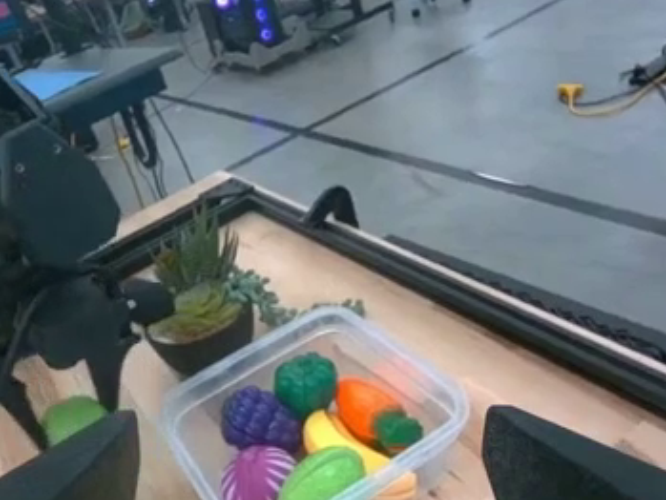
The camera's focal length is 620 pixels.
What side-to-side motion aligns the claw with the yellow banana at (333, 436)?
The horizontal offset in the image from the tool tip to the yellow banana at (333, 436) is 1.7 inches right.
How far is it from the fingertips to the orange carrot at (367, 401)?
The separation between the fingertips and the orange carrot at (367, 401) measures 13.2 inches.
Approach-axis distance from fingertips to the yellow banana at (333, 436), please.
The approach-axis offset between the TCP and the yellow banana at (333, 436) is 10.9 inches.
